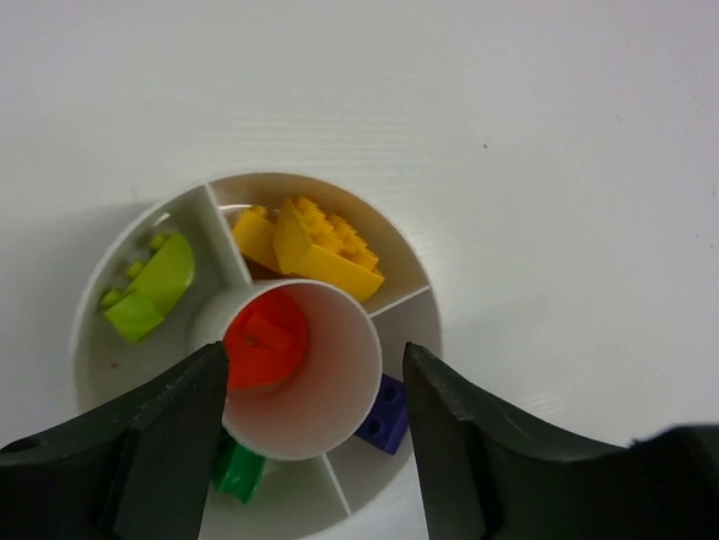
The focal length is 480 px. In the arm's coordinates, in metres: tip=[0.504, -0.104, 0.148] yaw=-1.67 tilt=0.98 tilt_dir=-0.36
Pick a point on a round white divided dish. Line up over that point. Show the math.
Round white divided dish: pixel (309, 496)
Going straight down, the gripper lands at: (252, 343)
Offset right in the image ≈ 0.020 m
Offset up in the image ≈ -0.067 m
Image right, in the arm's axes = (cos(yaw), sin(yaw)) = (cos(-1.67), sin(-1.67)) = (-0.099, -0.995)
Image up, in the arm's axes = (-sin(yaw), cos(yaw)) = (0.995, -0.099)
Move = offset right · image right + offset up · image up = 0.020 · (-0.099, -0.995) + (-0.067) · (0.995, -0.099) = (-0.069, -0.013) m
Goal = tip + move = (0.504, -0.104) + (-0.069, -0.013) = (0.435, -0.117) m
Distance to move = √((-0.069)² + (-0.013)²) = 0.070 m
Lined up already (within 0.02 m)? 0.070 ≥ 0.02, so no
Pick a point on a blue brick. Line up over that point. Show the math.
Blue brick: pixel (385, 424)
Going straight down, the gripper lands at: (252, 343)
Offset right in the image ≈ 0.052 m
Offset up in the image ≈ -0.036 m
Image right, in the arm's axes = (cos(yaw), sin(yaw)) = (cos(-1.67), sin(-1.67)) = (-0.099, -0.995)
Image up, in the arm's axes = (-sin(yaw), cos(yaw)) = (0.995, -0.099)
Move = offset right · image right + offset up · image up = 0.052 · (-0.099, -0.995) + (-0.036) · (0.995, -0.099) = (-0.041, -0.048) m
Goal = tip + move = (0.504, -0.104) + (-0.041, -0.048) = (0.463, -0.152) m
Distance to move = √((-0.041)² + (-0.048)²) = 0.063 m
Lined up already (within 0.02 m)? 0.063 ≥ 0.02, so no
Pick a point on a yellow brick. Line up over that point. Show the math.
Yellow brick: pixel (318, 246)
Going straight down, the gripper lands at: (252, 343)
Offset right in the image ≈ 0.009 m
Offset up in the image ≈ 0.037 m
Image right, in the arm's axes = (cos(yaw), sin(yaw)) = (cos(-1.67), sin(-1.67)) = (-0.099, -0.995)
Image up, in the arm's axes = (-sin(yaw), cos(yaw)) = (0.995, -0.099)
Move = offset right · image right + offset up · image up = 0.009 · (-0.099, -0.995) + 0.037 · (0.995, -0.099) = (0.036, -0.013) m
Goal = tip + move = (0.504, -0.104) + (0.036, -0.013) = (0.540, -0.117) m
Distance to move = √(0.036² + (-0.013)²) = 0.038 m
Lined up already (within 0.02 m)? 0.038 ≥ 0.02, so no
